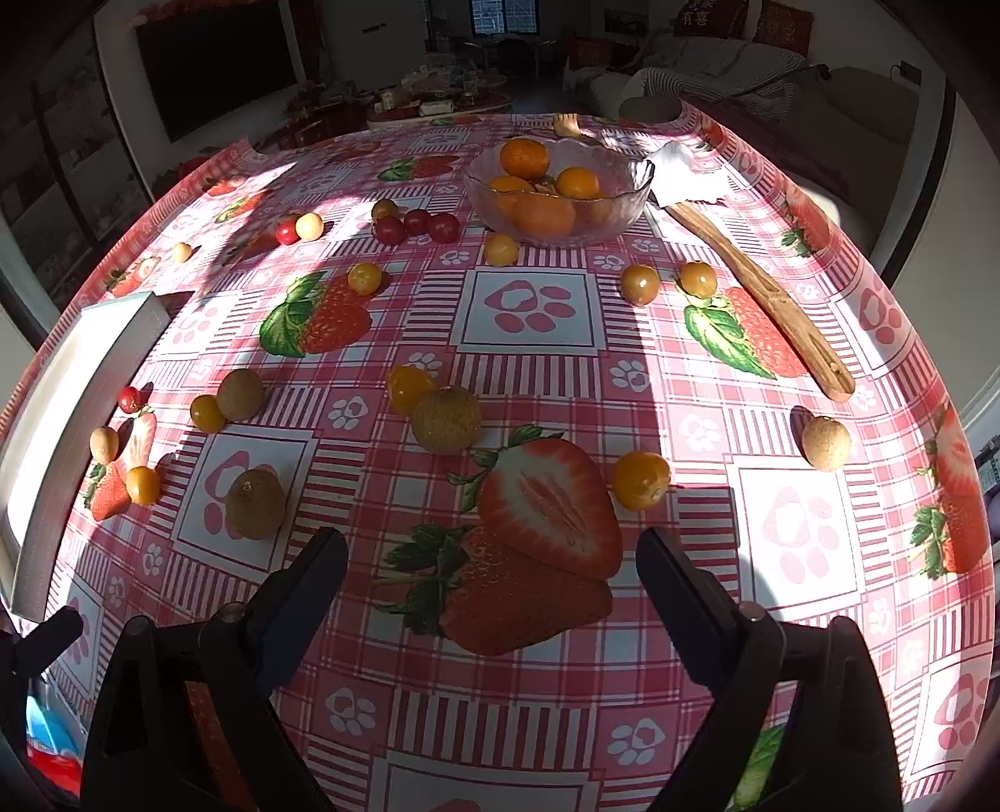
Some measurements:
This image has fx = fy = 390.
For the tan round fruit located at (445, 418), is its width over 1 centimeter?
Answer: yes
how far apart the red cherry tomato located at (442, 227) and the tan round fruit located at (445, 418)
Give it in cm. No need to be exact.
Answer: 16 centimeters
